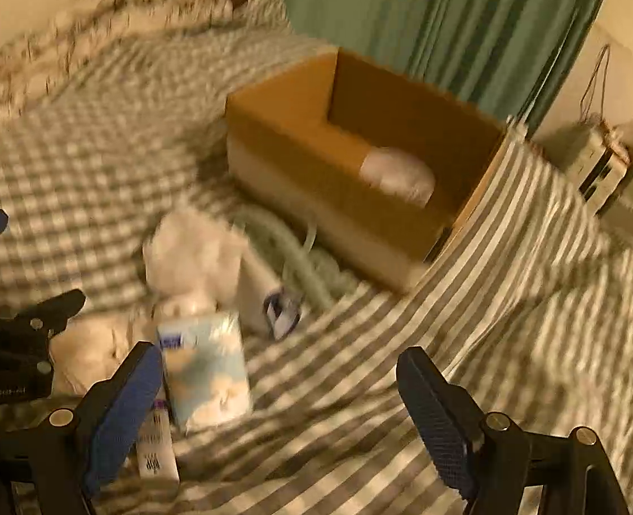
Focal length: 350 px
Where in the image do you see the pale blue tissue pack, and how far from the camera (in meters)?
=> <208, 372>, 0.199 metres
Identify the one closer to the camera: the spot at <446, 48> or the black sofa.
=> I can't answer that: there isn't a black sofa in the photo.
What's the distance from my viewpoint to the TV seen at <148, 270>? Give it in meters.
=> I can't answer that: there isn't a TV in the photo.
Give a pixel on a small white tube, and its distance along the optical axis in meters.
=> <154, 451>, 0.166 metres
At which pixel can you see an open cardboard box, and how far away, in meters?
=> <326, 163>, 0.248 metres
